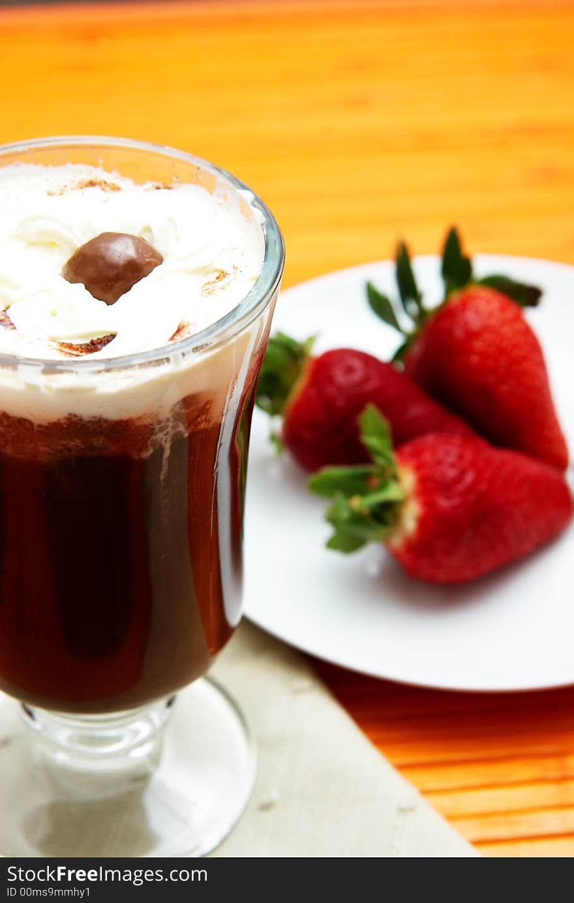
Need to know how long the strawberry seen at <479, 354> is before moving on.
0.064 m
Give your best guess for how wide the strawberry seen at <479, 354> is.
0.035 m
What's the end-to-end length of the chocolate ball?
0.016 m
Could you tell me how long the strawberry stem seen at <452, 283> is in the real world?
0.039 m
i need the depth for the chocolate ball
0.277 m
